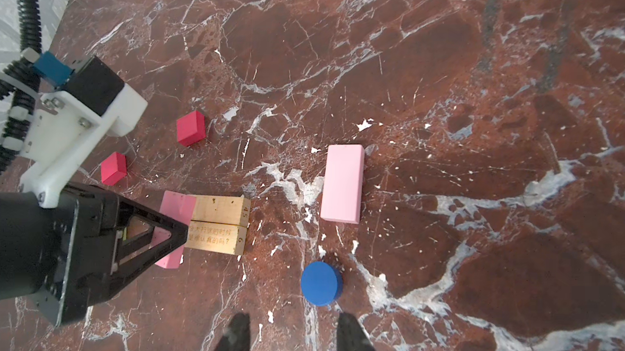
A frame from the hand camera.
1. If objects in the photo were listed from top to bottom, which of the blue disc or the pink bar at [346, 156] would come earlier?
The pink bar.
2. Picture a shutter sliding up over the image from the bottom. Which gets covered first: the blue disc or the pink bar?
The blue disc.
